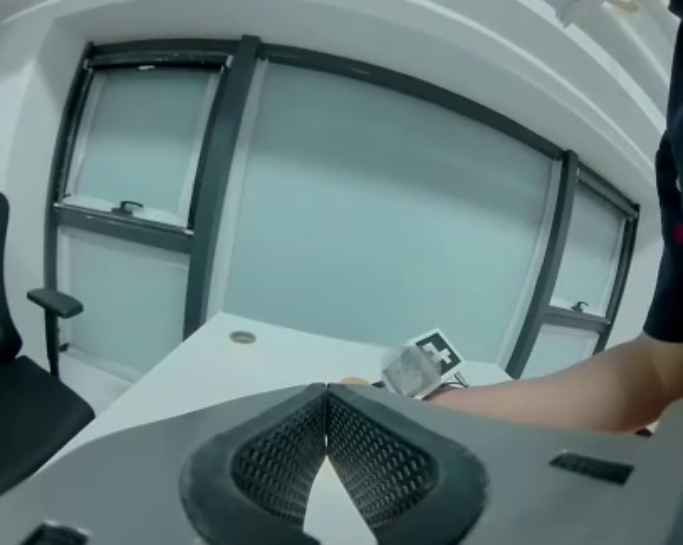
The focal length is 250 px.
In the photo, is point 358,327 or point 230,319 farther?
point 358,327

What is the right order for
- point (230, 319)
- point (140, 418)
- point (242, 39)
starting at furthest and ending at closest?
1. point (242, 39)
2. point (230, 319)
3. point (140, 418)

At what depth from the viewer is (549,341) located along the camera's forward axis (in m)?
1.322

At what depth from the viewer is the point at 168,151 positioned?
0.924 metres

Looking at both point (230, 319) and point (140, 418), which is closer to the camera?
point (140, 418)

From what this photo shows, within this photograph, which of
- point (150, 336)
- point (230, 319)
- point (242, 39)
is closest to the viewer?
point (230, 319)

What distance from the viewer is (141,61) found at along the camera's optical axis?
2.449ft

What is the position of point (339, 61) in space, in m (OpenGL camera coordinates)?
(0.004, 0.903, -0.884)

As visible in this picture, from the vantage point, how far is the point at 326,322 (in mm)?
1172

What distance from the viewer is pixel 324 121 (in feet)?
3.237

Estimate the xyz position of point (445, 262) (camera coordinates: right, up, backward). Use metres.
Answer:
(0.500, 0.046, -1.177)

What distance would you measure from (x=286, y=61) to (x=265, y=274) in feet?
3.160

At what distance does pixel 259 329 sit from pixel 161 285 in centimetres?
72.1

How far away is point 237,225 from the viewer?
1.044m

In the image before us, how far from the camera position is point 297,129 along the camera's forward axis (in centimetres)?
98.3

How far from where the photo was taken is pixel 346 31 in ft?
2.312

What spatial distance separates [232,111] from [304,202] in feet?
1.586

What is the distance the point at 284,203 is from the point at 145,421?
0.921 meters

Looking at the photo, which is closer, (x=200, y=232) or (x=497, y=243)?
(x=200, y=232)

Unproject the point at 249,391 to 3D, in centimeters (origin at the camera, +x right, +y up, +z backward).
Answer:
(-17.0, -22.6, -43.6)

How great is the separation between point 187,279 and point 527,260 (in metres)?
1.749

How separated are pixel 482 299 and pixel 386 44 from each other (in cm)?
124.8

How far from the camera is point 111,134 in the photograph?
33.96 inches
